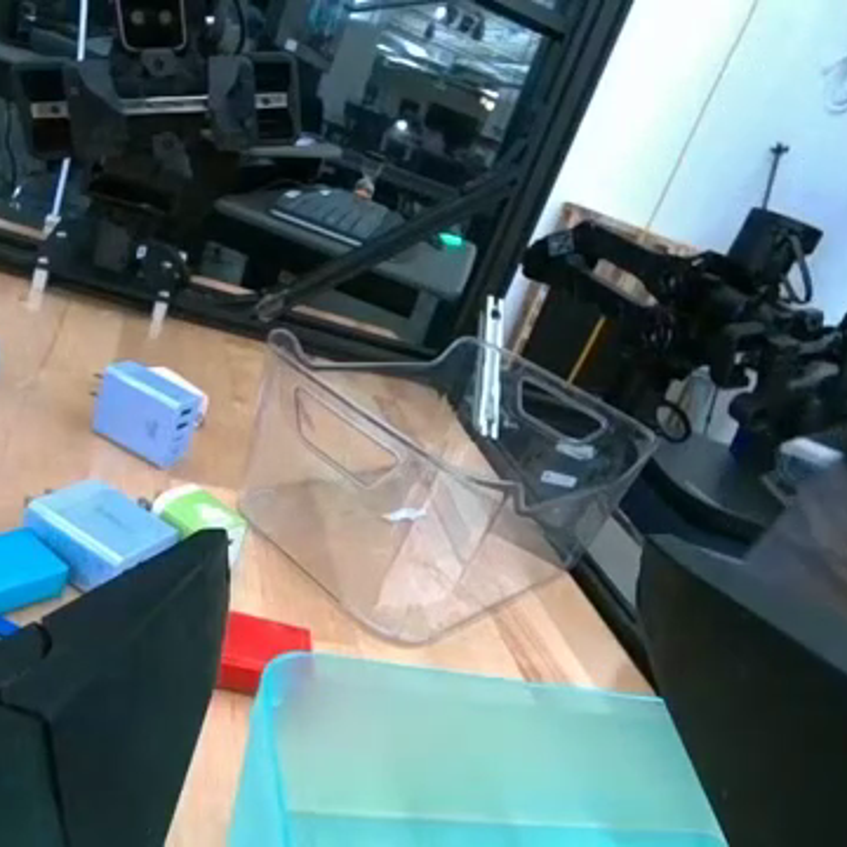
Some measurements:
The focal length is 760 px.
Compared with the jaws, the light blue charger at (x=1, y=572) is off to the left.
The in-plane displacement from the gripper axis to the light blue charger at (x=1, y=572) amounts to 16 centimetres to the left and 11 centimetres down.
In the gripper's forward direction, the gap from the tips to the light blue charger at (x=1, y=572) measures 18 centimetres.
